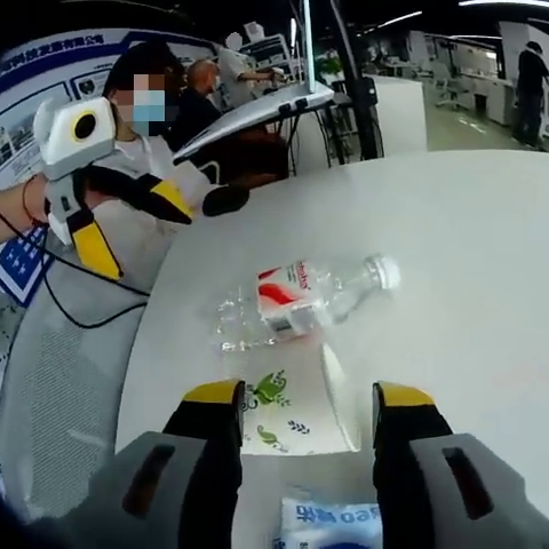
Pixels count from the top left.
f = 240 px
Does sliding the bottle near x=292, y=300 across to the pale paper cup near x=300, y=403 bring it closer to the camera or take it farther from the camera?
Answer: Closer
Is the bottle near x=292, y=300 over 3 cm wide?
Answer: Yep
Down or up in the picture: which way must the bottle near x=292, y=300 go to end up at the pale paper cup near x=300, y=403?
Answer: Down
